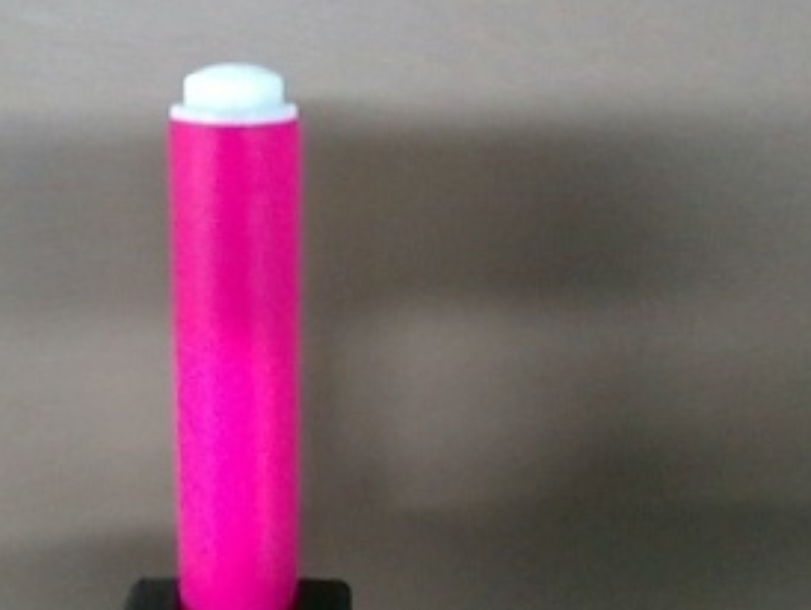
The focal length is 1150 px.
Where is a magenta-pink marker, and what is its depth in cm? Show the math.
Location: (229, 128)
Endpoints: (179, 448), (297, 448)
Size in pixels = 297 − 179 = 118 px
Physical size ≈ 1.4 cm
Depth = focal length × physical size ÷ size in pixels = 1150 × 1.4 ÷ 118 = 13.6 cm
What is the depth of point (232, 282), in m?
0.128
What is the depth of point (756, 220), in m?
0.178
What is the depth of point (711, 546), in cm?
18.9
